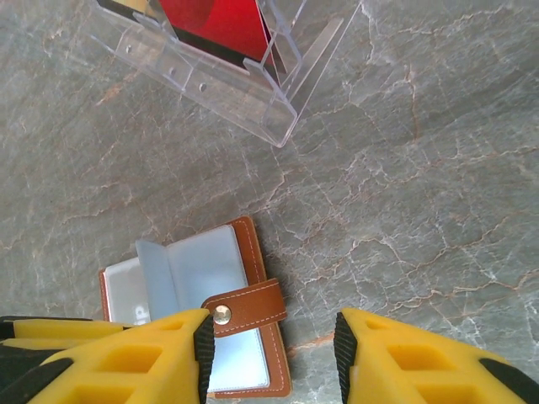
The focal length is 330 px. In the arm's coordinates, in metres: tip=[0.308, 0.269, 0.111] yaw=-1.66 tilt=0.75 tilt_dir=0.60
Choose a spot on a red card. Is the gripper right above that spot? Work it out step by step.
Red card: at (221, 23)
Spot straight below the gripper: (364, 281)
Offset right in the picture ~ -0.054 m
Offset up in the picture ~ 0.131 m
Picture right, in the arm's axes = (cos(yaw), sin(yaw)) = (cos(-1.66), sin(-1.66)) = (-0.089, -0.996)
Picture up, in the arm's axes = (-sin(yaw), cos(yaw)) = (0.996, -0.089)
Move = offset right * picture right + offset up * picture up = -0.054 * (-0.089, -0.996) + 0.131 * (0.996, -0.089) = (0.135, 0.042) m
Target = tip + move = (0.308, 0.269) + (0.135, 0.042) = (0.443, 0.311) m
Distance to move = sqrt(0.135**2 + 0.042**2) = 0.141 m
Lined up (within 0.02 m)? 0.141 >= 0.02, so no
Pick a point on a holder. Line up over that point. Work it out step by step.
Holder: at (234, 309)
Spot straight below the gripper: (364, 281)
Offset right in the picture ~ -0.058 m
Offset up in the picture ~ -0.014 m
Picture right, in the arm's axes = (cos(yaw), sin(yaw)) = (cos(-1.66), sin(-1.66)) = (-0.089, -0.996)
Picture up, in the arm's axes = (-sin(yaw), cos(yaw)) = (0.996, -0.089)
Move = offset right * picture right + offset up * picture up = -0.058 * (-0.089, -0.996) + (-0.014) * (0.996, -0.089) = (-0.009, 0.059) m
Target = tip + move = (0.308, 0.269) + (-0.009, 0.059) = (0.299, 0.328) m
Distance to move = sqrt((-0.009)**2 + 0.059**2) = 0.060 m
Lined up before moving (within 0.02 m)? 0.060 >= 0.02, so no
